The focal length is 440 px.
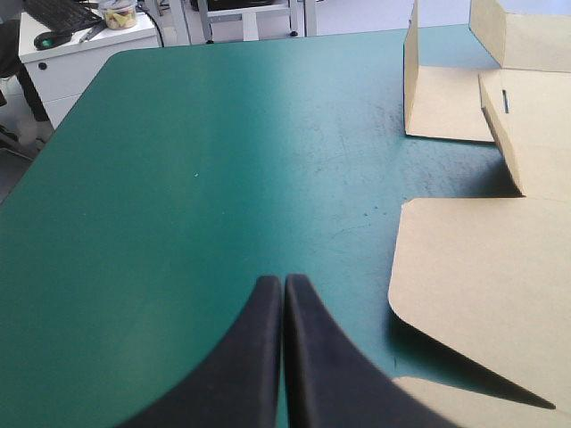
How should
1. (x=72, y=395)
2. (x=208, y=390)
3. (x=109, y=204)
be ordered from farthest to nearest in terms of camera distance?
(x=109, y=204)
(x=72, y=395)
(x=208, y=390)

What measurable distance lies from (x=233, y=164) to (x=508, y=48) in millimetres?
425

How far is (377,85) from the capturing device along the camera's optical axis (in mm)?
600

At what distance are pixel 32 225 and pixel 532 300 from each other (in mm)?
425

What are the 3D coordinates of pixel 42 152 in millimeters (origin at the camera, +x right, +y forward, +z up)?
(-279, 519, 46)

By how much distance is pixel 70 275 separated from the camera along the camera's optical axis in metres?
0.37

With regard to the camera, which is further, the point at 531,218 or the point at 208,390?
the point at 531,218

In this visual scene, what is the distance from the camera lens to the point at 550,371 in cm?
27.4

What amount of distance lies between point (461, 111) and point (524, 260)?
0.24m

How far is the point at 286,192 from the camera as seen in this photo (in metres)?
0.43

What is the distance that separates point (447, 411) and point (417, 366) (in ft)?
0.10

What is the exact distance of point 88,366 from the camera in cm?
29.9

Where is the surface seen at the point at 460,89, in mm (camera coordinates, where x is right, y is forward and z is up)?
(228, 568, 131)

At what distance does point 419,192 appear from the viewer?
41.8 centimetres

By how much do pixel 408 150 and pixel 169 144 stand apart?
0.27 m

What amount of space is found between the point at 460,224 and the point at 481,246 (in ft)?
0.09

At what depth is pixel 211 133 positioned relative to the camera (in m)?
0.53

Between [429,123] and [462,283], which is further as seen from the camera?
[429,123]

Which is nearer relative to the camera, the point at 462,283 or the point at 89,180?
the point at 462,283

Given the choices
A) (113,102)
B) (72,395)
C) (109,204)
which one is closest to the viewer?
(72,395)

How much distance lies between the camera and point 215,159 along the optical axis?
0.48 m

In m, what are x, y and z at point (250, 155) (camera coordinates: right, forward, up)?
(-0.035, 0.487, 0.041)

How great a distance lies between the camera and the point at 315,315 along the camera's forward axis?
0.09 m
